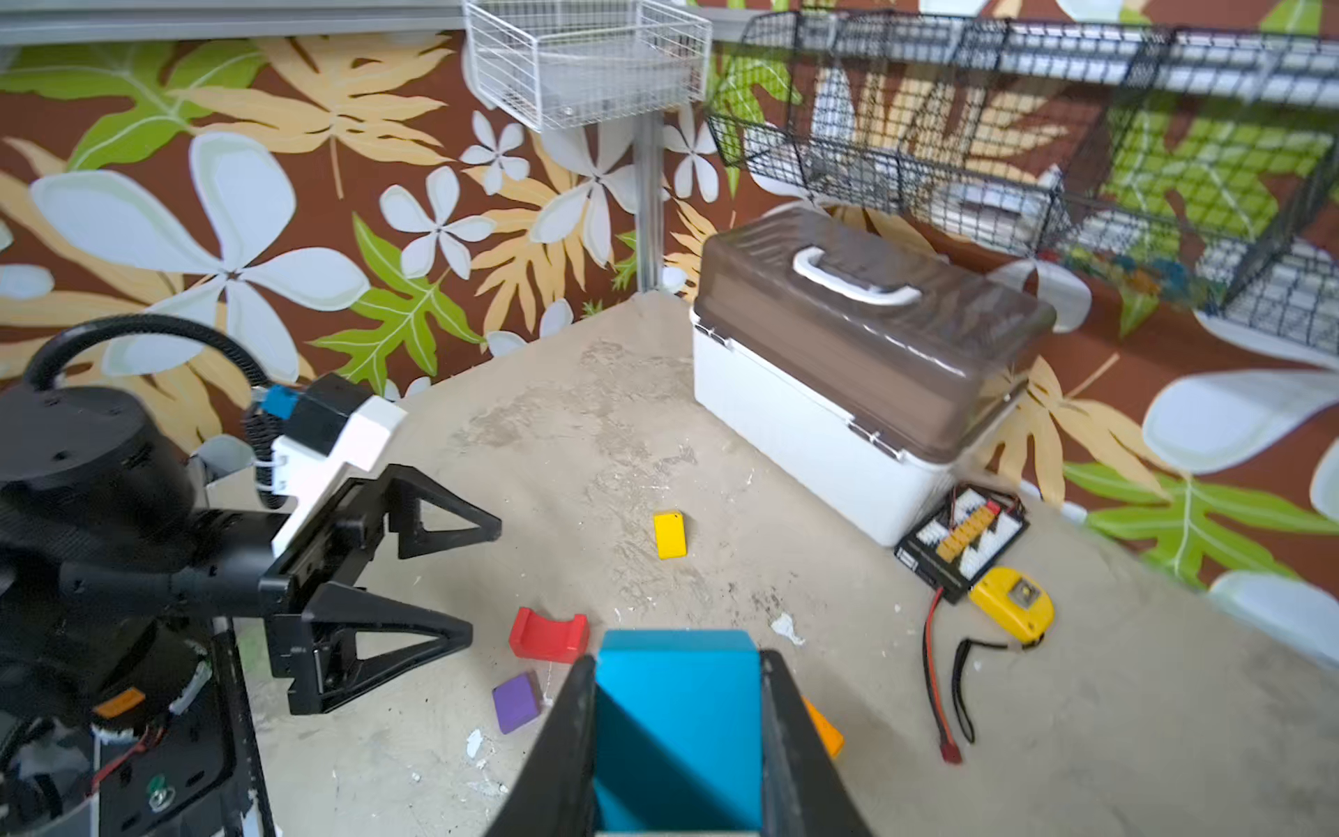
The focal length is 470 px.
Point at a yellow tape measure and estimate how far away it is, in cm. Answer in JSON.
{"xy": [1006, 594], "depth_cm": 43.3}
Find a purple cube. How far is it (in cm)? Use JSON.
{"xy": [513, 695], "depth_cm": 38.0}
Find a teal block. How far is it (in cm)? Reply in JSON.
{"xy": [676, 681], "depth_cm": 8.4}
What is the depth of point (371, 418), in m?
0.249
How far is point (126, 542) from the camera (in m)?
0.231
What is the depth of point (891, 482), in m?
0.438
